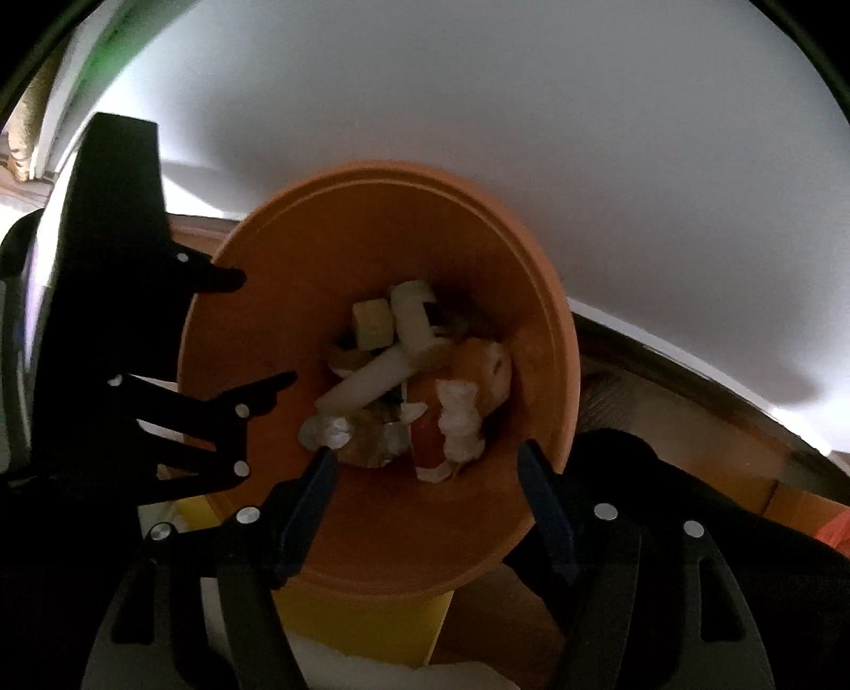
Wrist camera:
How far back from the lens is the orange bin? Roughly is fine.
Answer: 22 centimetres.
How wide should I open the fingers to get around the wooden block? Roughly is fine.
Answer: 4 centimetres.
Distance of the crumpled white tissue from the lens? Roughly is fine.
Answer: 28 centimetres.
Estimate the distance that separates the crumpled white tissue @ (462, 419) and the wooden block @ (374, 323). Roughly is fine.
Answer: 12 centimetres.
